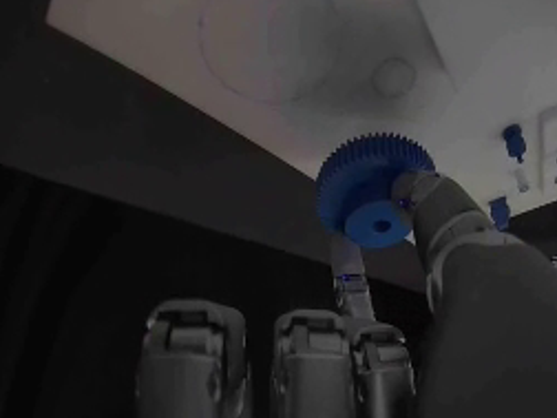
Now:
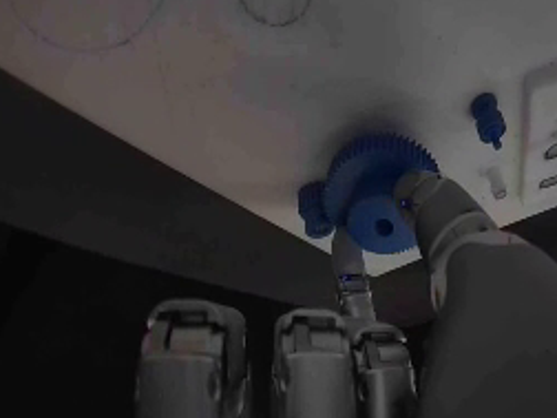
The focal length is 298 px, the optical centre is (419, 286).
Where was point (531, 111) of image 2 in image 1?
[544, 135]
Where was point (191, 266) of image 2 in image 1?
[283, 241]
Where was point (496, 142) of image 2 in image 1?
[519, 157]
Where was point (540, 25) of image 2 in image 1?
[547, 85]
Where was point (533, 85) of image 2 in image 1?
[545, 119]
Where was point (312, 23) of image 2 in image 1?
[408, 94]
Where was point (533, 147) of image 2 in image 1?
[547, 156]
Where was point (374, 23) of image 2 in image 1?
[444, 94]
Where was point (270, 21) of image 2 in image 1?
[383, 93]
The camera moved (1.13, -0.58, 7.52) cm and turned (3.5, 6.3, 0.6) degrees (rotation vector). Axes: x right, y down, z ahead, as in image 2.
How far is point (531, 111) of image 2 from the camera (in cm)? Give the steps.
Same point in image 1: (544, 135)
Lens distortion: too large to triangulate
Depth ≈ 13.6 cm
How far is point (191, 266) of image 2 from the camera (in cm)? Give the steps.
Same point in image 1: (283, 241)
Lens distortion: too large to triangulate
Depth ≈ 19.7 cm
